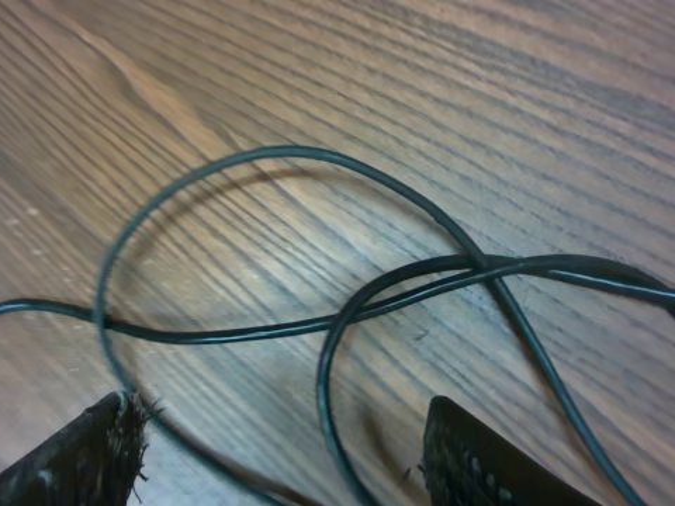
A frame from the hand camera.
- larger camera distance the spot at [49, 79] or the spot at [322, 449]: The spot at [49, 79].
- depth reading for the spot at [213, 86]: 20.1 cm.
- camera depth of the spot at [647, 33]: 18.9 cm.
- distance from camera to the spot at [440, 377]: 17.8 cm.
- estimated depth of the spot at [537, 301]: 17.9 cm.
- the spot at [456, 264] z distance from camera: 18.1 cm.
